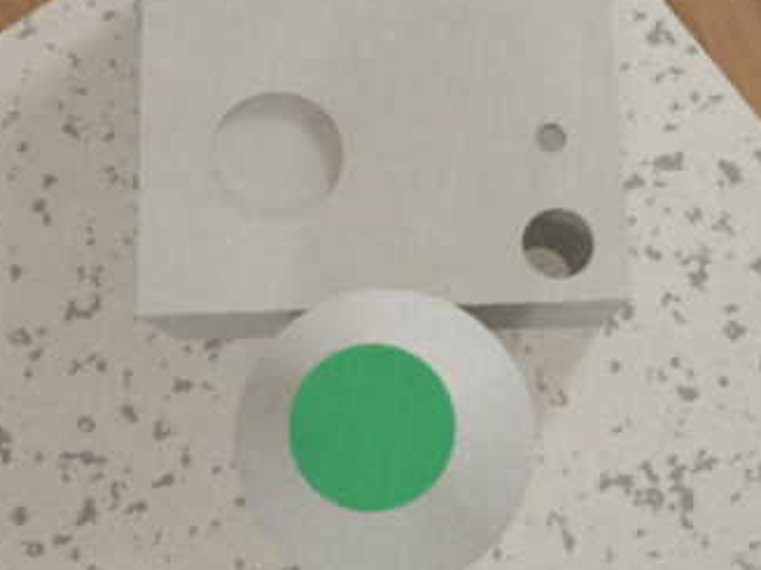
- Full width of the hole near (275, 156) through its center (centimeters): 4.1
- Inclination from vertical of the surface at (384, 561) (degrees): 33
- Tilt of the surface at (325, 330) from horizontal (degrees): 57
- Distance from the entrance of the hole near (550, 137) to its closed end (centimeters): 0.5
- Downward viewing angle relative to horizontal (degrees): 79
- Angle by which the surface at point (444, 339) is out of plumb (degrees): 33
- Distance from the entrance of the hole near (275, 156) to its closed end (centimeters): 0.4
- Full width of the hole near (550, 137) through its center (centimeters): 0.9
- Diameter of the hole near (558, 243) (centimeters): 2.2
